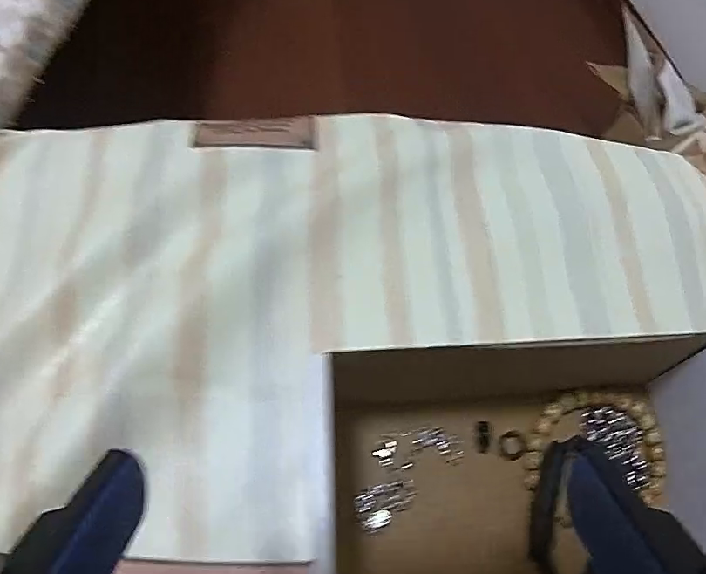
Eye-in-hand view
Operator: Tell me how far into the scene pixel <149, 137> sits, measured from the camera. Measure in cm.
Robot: About 31 cm from the camera.
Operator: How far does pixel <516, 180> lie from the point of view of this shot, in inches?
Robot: 12 in.
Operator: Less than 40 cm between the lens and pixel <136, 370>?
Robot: Yes.
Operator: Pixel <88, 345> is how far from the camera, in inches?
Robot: I'd say 9 in.
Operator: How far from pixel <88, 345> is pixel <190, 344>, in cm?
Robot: I get 5 cm.
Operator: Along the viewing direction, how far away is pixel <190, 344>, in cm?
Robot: Looks like 24 cm.
